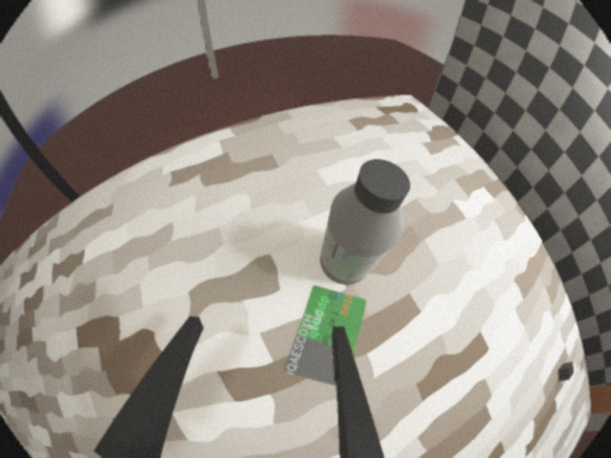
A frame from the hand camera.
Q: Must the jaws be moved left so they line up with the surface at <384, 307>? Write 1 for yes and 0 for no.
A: 0
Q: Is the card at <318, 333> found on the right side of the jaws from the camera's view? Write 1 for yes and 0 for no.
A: 1
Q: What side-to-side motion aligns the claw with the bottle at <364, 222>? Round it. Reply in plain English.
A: The sideways correction needed to align the end effector with the bottle at <364, 222> is 6 cm to the right.
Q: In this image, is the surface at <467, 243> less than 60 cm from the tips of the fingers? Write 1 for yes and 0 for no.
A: 1
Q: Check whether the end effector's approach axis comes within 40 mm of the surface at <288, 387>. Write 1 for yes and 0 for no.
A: 0
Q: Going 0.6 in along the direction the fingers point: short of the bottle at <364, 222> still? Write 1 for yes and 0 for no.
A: 1
